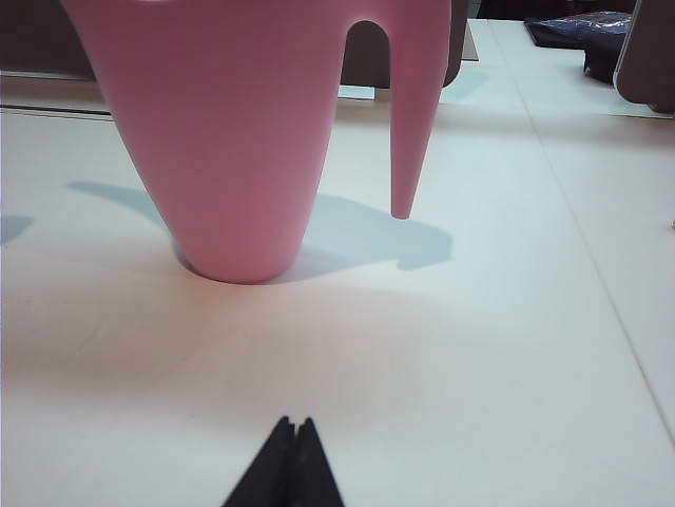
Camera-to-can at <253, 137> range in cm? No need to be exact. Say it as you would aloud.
Twenty-seven centimetres
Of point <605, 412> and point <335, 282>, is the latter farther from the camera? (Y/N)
Y
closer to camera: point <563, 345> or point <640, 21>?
Point <563, 345>
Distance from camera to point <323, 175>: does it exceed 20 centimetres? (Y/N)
Y
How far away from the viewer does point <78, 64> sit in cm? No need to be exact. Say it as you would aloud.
Seventy-three centimetres
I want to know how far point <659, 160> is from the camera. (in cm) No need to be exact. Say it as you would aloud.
Fifty-four centimetres
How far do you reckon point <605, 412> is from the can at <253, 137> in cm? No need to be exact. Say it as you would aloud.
Twenty-four centimetres
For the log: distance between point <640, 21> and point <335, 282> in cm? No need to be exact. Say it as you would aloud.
Fifty-two centimetres
